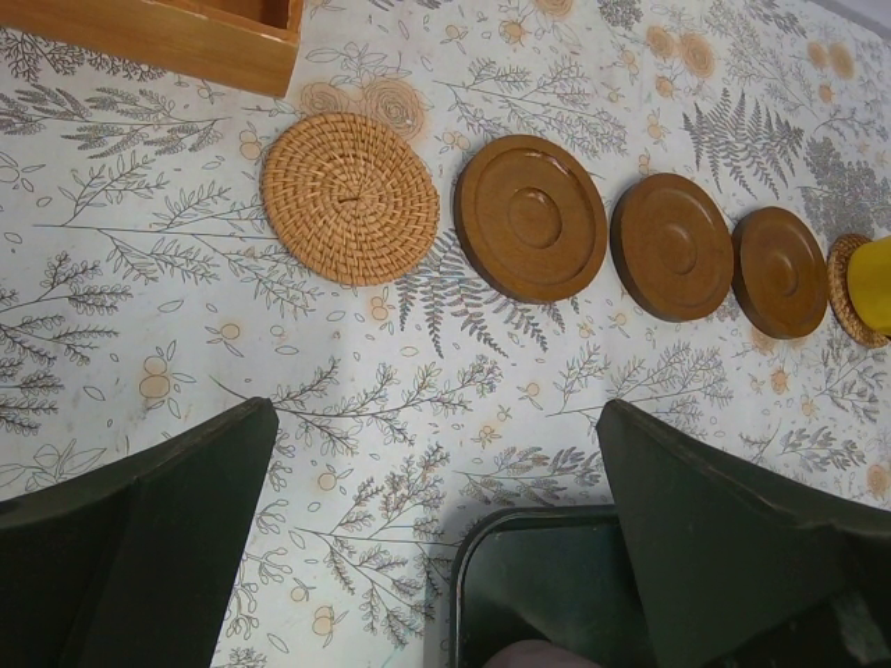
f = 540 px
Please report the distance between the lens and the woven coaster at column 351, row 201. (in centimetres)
29.7 centimetres.

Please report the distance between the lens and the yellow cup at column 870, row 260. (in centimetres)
46.2 centimetres.

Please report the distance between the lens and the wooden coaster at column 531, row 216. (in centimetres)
34.7 centimetres.

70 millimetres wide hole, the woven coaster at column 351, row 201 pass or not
No.

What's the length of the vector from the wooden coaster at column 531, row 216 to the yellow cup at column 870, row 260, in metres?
0.332 metres.

